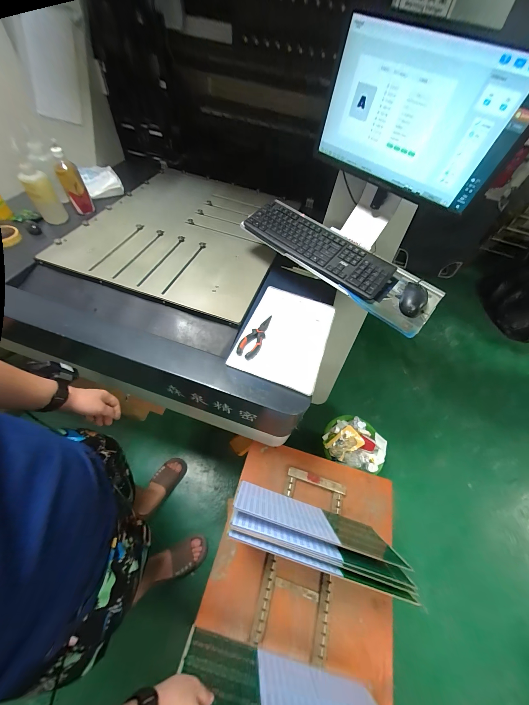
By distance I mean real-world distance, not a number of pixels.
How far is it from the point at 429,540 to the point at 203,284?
1.49m

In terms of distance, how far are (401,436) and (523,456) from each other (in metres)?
0.74

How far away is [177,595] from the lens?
964mm

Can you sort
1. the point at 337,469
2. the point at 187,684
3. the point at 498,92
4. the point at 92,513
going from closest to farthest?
the point at 92,513 → the point at 187,684 → the point at 498,92 → the point at 337,469

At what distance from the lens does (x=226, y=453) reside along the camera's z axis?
4.360 ft

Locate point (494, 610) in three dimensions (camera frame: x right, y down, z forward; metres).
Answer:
(0.940, 1.053, 1.014)

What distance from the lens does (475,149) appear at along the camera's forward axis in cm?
49.7

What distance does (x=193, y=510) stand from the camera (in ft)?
3.81

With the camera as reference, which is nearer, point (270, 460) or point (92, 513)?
point (92, 513)

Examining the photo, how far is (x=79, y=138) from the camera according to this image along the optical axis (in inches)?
44.17

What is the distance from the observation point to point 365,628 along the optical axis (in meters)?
0.61

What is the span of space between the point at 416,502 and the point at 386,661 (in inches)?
32.80

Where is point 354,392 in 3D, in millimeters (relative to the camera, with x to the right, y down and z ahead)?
(584, 259, 1606)

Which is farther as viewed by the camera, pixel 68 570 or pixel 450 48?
pixel 450 48

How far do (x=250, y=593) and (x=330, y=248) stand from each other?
36.70 inches

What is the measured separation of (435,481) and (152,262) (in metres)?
1.66

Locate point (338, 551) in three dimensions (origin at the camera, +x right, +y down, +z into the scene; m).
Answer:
(0.159, 0.429, 0.536)

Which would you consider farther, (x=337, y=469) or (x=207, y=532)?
(x=207, y=532)

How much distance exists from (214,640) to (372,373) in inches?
58.12

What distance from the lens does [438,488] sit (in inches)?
50.62

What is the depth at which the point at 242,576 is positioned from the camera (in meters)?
0.65

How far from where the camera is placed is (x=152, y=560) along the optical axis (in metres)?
0.97

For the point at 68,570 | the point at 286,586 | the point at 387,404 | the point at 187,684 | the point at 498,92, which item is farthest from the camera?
the point at 387,404
